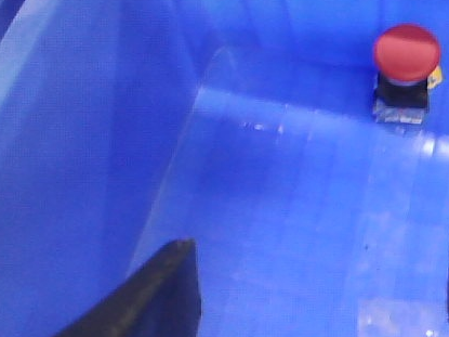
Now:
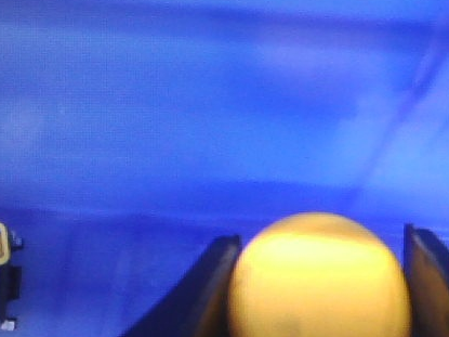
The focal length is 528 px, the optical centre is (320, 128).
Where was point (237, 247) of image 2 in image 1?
on the gripper
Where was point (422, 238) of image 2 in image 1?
on the gripper
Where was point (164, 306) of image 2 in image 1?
on the gripper
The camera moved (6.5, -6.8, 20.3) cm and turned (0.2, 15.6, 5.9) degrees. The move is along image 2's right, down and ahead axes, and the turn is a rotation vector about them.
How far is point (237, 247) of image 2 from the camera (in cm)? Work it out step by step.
In image 1: it moves with the camera, so can't triangulate
Depth by eye ~ 10.7 cm
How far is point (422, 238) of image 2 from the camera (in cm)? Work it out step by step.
In image 1: it moves with the camera, so can't triangulate
Depth by eye ~ 10.8 cm
